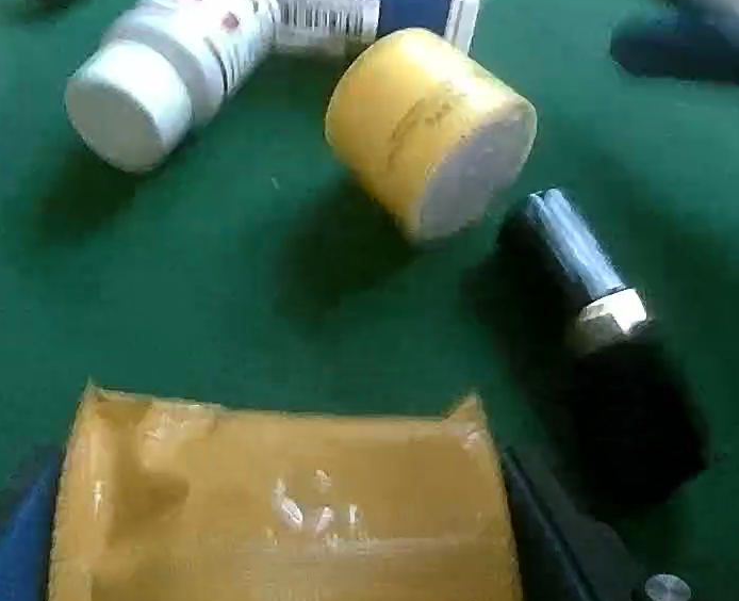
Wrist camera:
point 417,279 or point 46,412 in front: Point 46,412.
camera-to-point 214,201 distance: 16.0 centimetres.
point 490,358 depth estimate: 14.8 centimetres.
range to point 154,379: 13.2 centimetres.
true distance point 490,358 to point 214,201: 7.7 centimetres.
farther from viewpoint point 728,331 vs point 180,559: Point 728,331.
